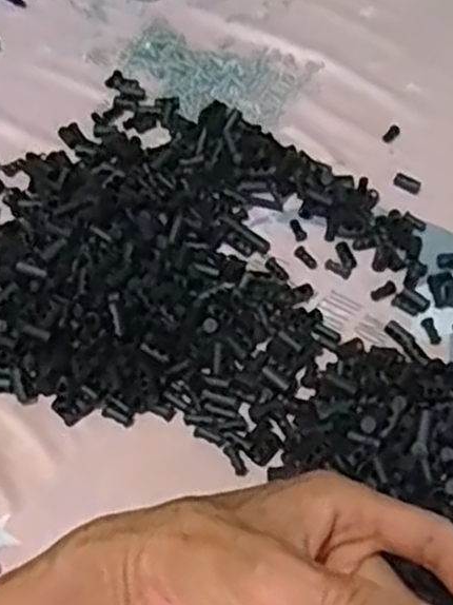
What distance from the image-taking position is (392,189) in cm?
57.6

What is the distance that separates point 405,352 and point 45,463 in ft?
0.70

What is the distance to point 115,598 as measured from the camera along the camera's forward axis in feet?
0.98

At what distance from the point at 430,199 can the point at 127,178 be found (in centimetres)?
20.8

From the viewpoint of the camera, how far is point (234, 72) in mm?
658

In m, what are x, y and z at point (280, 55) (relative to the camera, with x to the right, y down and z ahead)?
(0.044, -0.203, 0.686)

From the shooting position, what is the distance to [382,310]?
505 mm

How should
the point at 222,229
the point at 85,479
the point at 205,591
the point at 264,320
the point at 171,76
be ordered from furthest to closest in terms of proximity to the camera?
the point at 171,76
the point at 222,229
the point at 264,320
the point at 85,479
the point at 205,591

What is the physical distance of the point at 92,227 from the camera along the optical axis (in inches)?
19.15

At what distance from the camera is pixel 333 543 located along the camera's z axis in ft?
0.99

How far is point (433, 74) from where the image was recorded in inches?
26.83

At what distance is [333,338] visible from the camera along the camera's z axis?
0.48m

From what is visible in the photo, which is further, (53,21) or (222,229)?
(53,21)

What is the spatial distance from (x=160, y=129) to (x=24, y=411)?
10.16 inches

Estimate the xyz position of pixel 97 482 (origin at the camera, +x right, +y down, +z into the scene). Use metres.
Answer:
(-0.066, 0.092, 0.417)

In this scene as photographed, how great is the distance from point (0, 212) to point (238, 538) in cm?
33.1

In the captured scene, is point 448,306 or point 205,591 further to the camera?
point 448,306

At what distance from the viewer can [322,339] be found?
1.579 feet

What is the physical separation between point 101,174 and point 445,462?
0.28m

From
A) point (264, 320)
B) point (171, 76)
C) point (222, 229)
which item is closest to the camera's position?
point (264, 320)

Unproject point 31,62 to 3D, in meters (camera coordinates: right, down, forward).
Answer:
(-0.156, -0.191, 0.662)

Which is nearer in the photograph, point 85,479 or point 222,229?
point 85,479

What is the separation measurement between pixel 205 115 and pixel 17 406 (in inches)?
10.80
